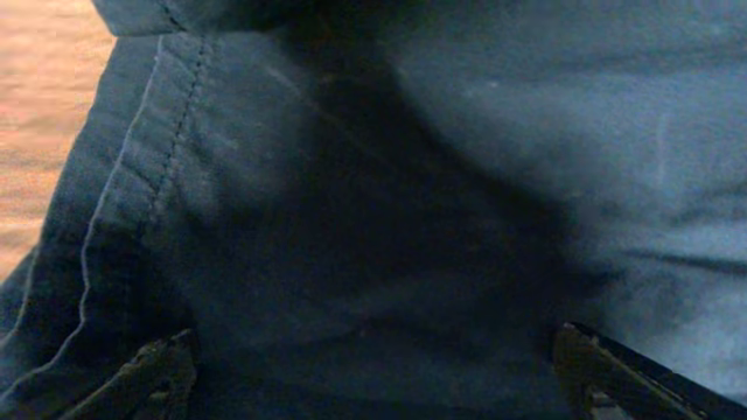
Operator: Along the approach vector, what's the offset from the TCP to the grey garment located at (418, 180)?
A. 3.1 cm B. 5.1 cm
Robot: A. 3.1 cm
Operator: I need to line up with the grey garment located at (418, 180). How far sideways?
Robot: right: 1.3 cm
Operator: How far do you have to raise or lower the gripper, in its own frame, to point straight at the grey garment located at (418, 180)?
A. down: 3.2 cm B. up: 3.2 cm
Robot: B. up: 3.2 cm
